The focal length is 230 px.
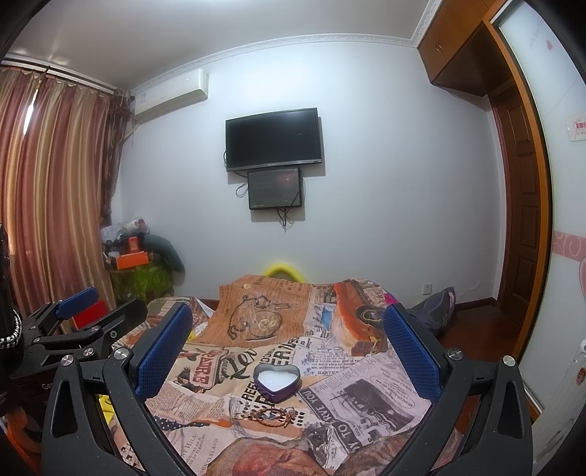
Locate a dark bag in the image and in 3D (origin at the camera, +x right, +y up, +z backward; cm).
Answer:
(434, 311), at (106.7, -49.9, -131.1)

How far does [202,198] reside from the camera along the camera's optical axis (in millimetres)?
1789

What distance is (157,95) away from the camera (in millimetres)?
1595

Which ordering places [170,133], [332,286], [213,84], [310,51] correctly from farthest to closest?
[170,133] → [213,84] → [310,51] → [332,286]

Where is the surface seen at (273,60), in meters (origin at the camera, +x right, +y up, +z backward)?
(-0.105, 1.598, -1.511)

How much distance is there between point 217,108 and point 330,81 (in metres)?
0.98

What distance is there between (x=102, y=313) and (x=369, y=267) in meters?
1.89

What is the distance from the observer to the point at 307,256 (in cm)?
171.8

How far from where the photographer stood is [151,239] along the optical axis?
63.44 inches

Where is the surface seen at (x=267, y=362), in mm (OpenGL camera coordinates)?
(-44, -294, -496)

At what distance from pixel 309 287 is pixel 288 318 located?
321mm

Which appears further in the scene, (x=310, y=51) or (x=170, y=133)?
(x=170, y=133)

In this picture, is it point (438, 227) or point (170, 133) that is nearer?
point (438, 227)

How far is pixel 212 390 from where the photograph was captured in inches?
16.01

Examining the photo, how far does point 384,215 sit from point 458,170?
823 mm

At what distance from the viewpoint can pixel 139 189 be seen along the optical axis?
189.0cm

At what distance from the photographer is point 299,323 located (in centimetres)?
76.8

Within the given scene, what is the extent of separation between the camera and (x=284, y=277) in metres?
1.76
